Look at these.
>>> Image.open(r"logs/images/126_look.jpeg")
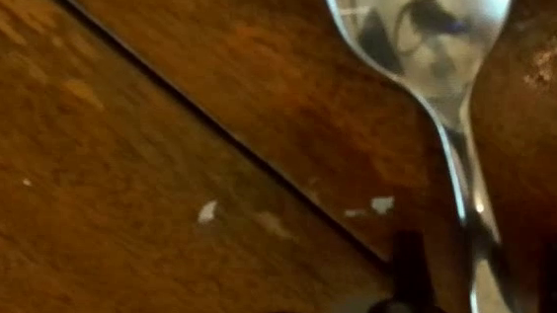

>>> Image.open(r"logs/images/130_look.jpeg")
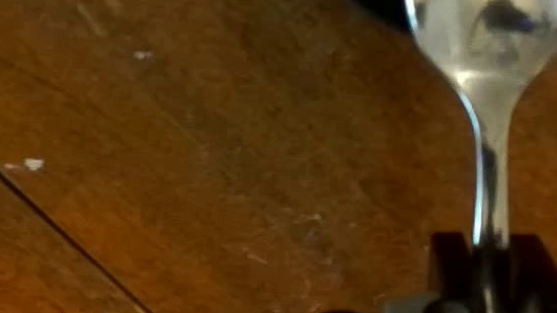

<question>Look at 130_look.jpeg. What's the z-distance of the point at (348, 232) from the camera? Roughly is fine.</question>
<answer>~24cm.</answer>
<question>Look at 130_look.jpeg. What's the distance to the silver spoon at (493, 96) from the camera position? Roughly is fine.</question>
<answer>~16cm.</answer>
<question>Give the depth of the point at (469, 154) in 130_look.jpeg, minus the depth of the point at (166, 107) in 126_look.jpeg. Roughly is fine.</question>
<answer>7cm.</answer>
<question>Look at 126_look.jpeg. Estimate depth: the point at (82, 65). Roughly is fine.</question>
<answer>~16cm.</answer>
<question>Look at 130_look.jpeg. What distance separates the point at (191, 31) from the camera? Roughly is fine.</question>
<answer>~22cm.</answer>
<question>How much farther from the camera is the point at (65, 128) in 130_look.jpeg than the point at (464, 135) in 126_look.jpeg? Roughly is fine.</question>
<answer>8cm.</answer>
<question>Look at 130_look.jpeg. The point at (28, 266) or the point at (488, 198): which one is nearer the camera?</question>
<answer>The point at (488, 198).</answer>
